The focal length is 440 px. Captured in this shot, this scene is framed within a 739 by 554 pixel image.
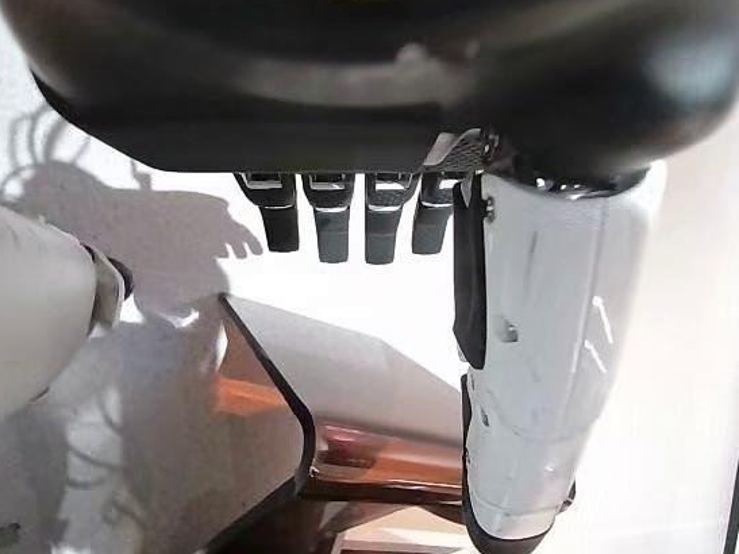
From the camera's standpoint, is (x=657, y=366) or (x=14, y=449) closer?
(x=14, y=449)

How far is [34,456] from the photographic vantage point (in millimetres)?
504

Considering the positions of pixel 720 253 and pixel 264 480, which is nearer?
pixel 264 480

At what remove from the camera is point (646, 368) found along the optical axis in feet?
3.547

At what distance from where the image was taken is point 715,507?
4.233 ft

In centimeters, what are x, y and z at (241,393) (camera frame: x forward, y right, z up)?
(60.5, -17.7, -16.3)

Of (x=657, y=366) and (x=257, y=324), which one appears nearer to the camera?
(x=257, y=324)

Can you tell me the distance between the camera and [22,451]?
499 mm

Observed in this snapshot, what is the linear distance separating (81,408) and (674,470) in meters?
1.362

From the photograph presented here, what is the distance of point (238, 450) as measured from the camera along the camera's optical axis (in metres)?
0.610

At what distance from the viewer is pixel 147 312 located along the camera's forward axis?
0.542 metres

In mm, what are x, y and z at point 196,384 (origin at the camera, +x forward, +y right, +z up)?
(577, -228, -143)

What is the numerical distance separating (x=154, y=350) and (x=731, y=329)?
152.3 centimetres

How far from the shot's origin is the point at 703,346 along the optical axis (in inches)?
47.91

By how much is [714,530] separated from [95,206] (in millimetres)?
1751

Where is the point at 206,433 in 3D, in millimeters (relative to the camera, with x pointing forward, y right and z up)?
(588, -220, -212)

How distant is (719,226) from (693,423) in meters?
0.546

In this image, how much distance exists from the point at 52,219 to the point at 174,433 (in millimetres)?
297

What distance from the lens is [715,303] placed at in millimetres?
1245

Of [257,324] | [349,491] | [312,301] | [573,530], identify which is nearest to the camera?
[349,491]

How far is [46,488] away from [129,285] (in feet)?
0.848

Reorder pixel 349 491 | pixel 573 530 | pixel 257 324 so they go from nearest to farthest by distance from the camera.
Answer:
pixel 349 491
pixel 257 324
pixel 573 530

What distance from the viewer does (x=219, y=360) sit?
0.587m
